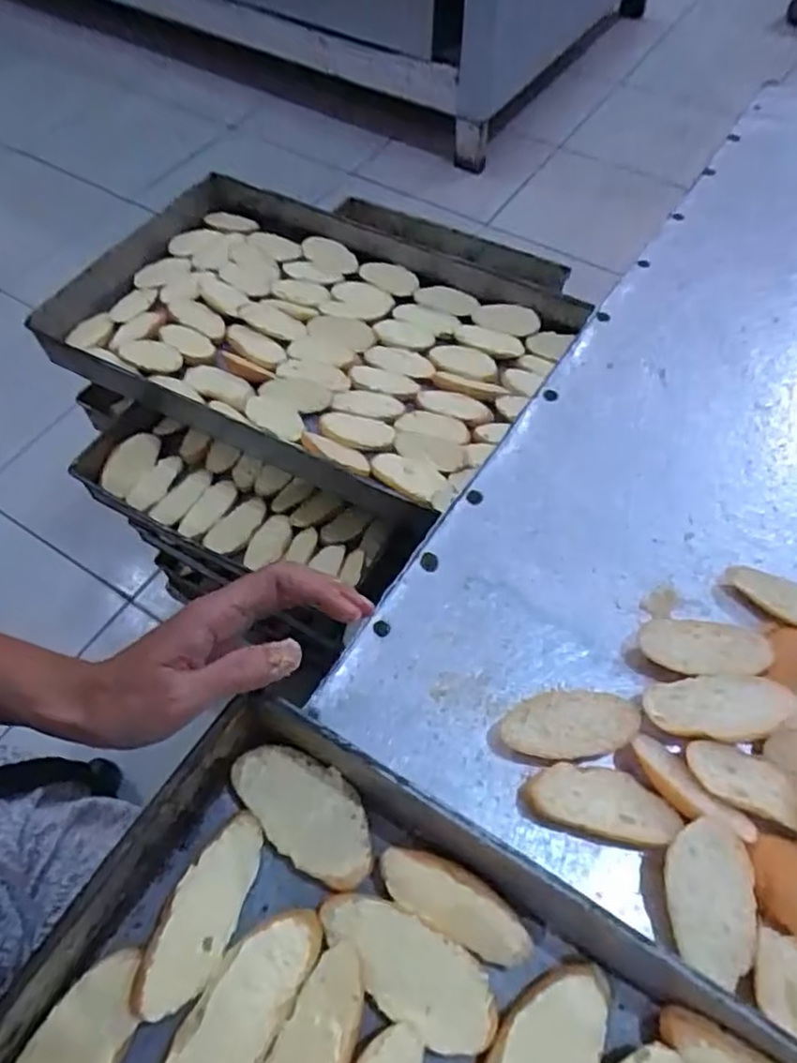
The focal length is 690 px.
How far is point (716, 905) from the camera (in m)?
0.349
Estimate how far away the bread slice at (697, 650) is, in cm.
43.5
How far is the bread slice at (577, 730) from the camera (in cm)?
41.5
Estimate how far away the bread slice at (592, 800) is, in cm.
39.2
